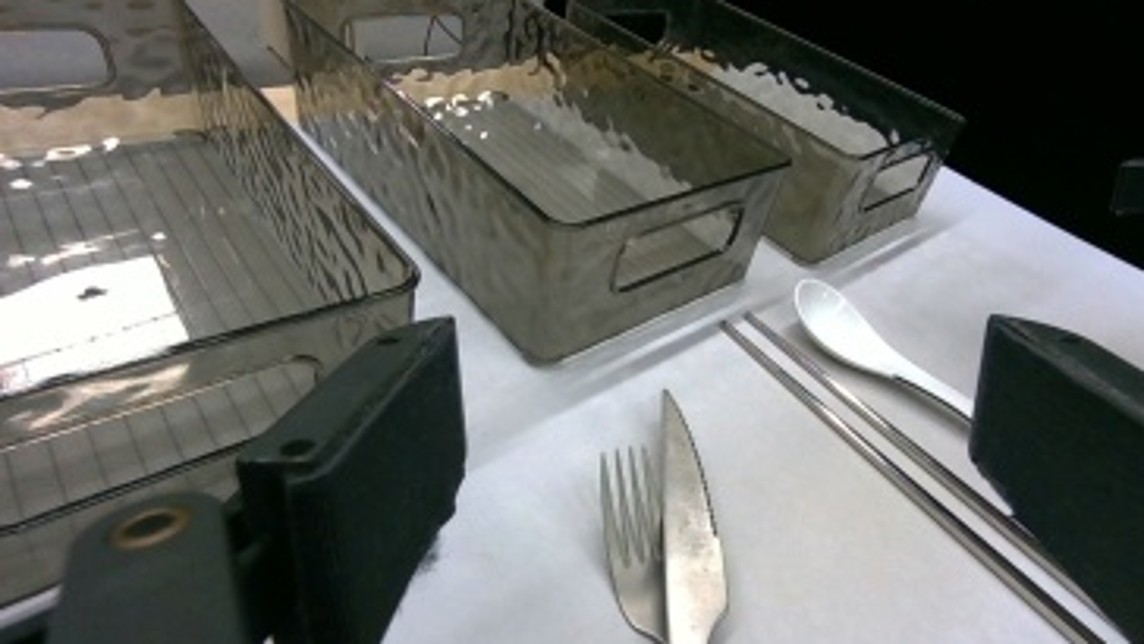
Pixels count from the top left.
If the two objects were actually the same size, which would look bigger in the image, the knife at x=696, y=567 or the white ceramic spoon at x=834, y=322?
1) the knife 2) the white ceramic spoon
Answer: 1
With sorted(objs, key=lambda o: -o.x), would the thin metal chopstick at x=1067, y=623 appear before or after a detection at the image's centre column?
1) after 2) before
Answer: 2
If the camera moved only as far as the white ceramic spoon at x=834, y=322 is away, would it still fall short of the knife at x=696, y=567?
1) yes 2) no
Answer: 2
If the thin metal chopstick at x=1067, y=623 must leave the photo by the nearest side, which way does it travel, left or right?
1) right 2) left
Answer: 1
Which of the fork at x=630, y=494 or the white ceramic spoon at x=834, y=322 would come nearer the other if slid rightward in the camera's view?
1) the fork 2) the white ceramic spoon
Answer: 1
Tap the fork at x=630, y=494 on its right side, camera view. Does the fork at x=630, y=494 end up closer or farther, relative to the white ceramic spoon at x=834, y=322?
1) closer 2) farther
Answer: 2
